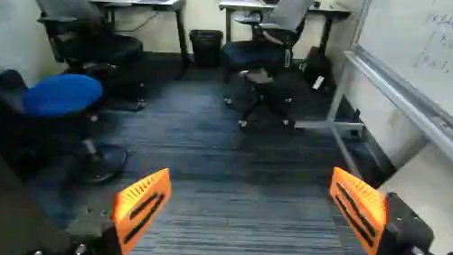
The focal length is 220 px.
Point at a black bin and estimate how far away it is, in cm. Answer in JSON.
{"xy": [206, 48], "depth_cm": 244.7}
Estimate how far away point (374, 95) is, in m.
1.54
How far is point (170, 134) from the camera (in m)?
1.63
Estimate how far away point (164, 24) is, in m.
2.58
